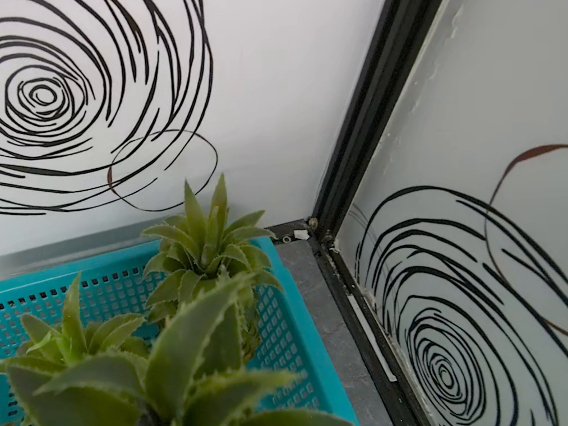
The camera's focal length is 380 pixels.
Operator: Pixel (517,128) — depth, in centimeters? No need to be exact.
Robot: 31 cm
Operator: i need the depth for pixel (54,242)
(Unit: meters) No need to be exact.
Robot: 0.41 m
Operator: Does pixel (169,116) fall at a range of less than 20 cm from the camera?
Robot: nope
